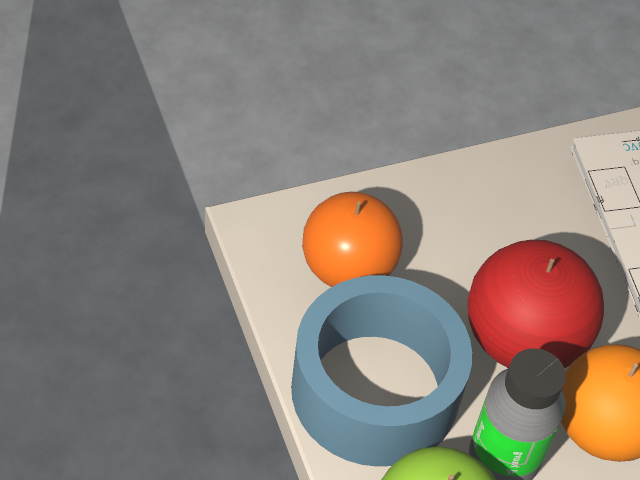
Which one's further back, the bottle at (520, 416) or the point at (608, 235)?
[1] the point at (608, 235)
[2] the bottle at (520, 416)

[1]

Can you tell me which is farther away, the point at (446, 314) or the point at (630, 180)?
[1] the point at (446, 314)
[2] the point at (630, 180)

[2]

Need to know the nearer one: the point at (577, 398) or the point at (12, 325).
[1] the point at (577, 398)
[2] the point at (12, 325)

[1]

